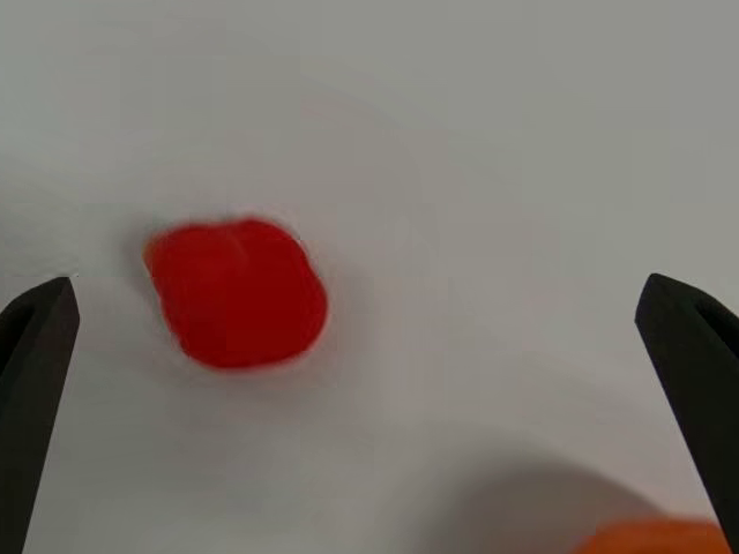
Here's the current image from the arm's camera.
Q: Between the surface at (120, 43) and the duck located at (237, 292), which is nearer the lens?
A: the duck located at (237, 292)
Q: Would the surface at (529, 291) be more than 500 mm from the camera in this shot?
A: no
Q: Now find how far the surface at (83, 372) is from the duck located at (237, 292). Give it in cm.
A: 6.5 cm
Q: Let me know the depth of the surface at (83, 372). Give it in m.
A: 0.232 m
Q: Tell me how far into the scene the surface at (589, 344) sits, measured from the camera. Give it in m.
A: 0.228 m
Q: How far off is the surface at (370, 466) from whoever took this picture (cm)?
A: 22.2 cm
